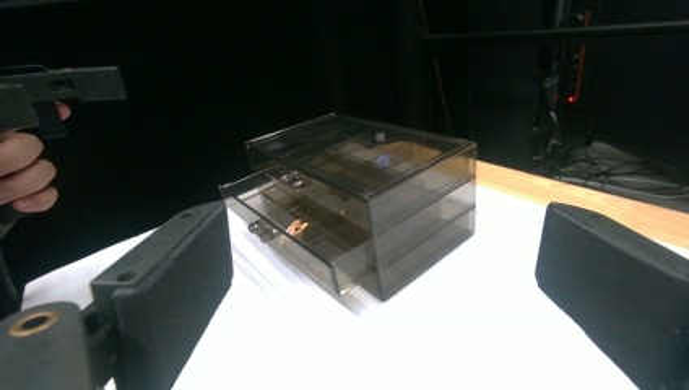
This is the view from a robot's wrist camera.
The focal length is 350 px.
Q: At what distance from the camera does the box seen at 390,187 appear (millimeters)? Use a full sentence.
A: Looking through the camera, the box seen at 390,187 is about 273mm away.
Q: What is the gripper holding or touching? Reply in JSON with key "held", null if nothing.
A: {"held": null}
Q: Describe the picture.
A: A translucent smoky plastic organizer with a drawer pulled open sits on a white surface between two black gripper fingers, with a hand holding a dark device at the left.
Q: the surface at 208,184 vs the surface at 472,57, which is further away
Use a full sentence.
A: Of the surface at 208,184 and the surface at 472,57, the one with the larger depth is the surface at 472,57.
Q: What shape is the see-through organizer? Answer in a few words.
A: Rectangular, box-like
